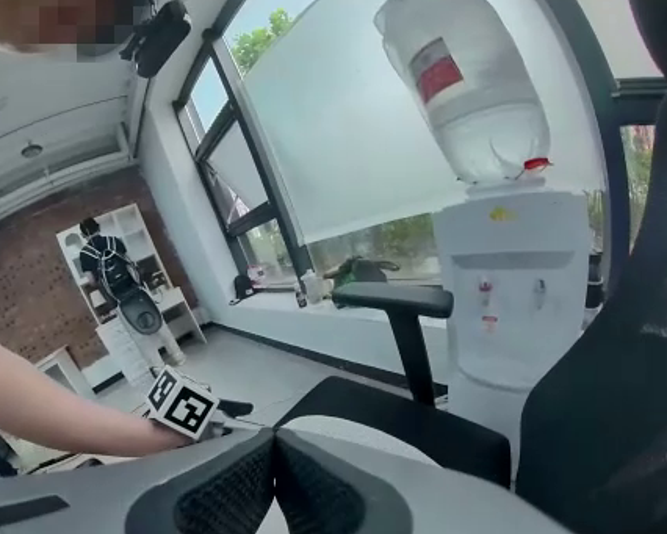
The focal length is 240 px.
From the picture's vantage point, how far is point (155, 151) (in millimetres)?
2014

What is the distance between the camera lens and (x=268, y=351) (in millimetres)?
1829

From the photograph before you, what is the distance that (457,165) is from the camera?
530mm

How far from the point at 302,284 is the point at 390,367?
75.7 cm

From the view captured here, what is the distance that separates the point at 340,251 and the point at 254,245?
1.043m

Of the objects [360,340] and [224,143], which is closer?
[360,340]

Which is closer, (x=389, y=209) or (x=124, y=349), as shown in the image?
(x=389, y=209)

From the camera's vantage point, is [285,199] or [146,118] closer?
[285,199]

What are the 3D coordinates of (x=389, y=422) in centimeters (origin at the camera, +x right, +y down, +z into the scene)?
(13.0, 31.2, 43.4)

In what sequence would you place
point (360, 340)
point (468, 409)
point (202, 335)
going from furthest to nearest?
point (202, 335), point (360, 340), point (468, 409)

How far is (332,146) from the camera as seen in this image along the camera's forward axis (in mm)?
1324

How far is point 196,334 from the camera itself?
2502mm

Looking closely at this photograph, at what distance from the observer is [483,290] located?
0.498 metres

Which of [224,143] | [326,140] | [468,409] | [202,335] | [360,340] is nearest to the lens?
[468,409]

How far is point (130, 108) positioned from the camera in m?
1.811

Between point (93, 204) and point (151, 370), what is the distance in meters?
2.245

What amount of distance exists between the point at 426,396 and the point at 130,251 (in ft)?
10.376

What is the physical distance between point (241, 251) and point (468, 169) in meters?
2.215

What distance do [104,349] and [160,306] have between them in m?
1.096

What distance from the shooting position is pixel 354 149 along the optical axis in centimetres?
125.9

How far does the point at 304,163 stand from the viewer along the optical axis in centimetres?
148.0

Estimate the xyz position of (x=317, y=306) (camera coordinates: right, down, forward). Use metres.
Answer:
(-0.098, 0.242, 1.470)

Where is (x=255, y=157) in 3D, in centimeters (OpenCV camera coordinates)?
(-50.2, -77.8, 155.5)
